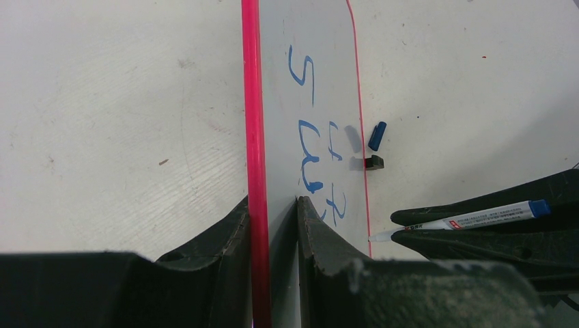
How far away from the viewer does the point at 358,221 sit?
32.8 centimetres

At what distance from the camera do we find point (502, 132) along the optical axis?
45.6cm

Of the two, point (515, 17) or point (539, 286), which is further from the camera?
point (515, 17)

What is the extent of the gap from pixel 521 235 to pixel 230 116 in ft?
1.037

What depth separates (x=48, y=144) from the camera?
341mm

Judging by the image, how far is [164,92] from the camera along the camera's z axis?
36.9 cm

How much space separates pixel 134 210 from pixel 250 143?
289 mm

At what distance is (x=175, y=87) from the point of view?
0.372m

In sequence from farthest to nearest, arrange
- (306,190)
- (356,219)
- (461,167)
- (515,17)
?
(515,17) → (461,167) → (356,219) → (306,190)

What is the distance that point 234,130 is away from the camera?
0.380 m

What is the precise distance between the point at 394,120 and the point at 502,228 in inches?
9.82

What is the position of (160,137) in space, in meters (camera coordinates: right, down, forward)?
(-0.157, -0.038, 0.363)

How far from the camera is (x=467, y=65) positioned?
18.01 inches

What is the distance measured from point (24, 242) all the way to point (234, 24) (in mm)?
361

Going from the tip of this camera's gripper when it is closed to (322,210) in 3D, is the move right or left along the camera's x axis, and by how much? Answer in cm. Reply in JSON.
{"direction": "right", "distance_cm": 2.8}

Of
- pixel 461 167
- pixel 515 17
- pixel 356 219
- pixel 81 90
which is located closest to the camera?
pixel 356 219

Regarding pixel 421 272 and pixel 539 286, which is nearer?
pixel 421 272

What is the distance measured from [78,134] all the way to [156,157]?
9.3 centimetres

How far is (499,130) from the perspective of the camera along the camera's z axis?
0.455 meters

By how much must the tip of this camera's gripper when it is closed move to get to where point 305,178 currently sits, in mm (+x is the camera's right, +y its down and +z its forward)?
(15, -11, 20)

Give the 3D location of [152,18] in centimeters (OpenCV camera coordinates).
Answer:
(-17.4, -19.1, 37.6)

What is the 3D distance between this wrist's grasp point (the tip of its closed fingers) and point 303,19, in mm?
128

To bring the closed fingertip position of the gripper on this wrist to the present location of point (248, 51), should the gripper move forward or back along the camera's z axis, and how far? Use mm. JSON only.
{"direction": "back", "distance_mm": 26}

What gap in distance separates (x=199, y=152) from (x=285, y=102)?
0.798 feet

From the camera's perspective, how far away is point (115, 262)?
3.4cm

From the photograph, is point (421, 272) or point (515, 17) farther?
point (515, 17)

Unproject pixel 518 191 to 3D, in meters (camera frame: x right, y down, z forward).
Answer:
(0.161, 0.017, 0.204)
